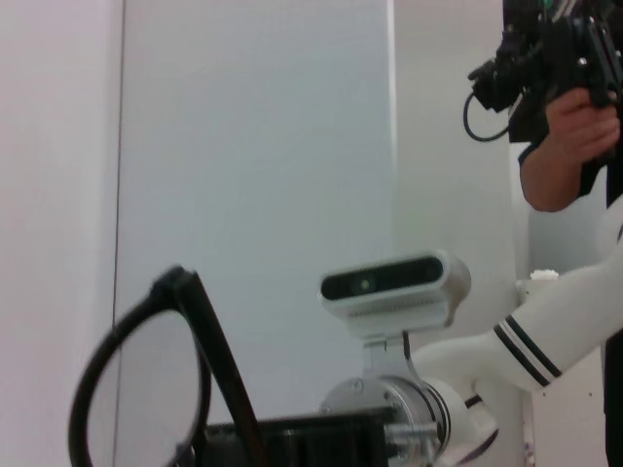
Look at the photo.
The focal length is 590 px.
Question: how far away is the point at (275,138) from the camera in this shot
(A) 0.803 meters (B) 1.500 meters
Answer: (A) 0.803 meters

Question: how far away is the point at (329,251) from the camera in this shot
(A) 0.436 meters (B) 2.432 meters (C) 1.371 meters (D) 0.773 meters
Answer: (D) 0.773 meters

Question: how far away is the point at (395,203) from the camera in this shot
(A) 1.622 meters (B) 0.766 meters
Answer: (B) 0.766 meters

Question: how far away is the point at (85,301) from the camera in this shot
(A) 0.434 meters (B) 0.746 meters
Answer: (B) 0.746 meters

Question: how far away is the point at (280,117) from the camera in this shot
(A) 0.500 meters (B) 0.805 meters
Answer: (B) 0.805 meters

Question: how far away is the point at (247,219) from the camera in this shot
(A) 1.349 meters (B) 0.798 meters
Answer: (B) 0.798 meters

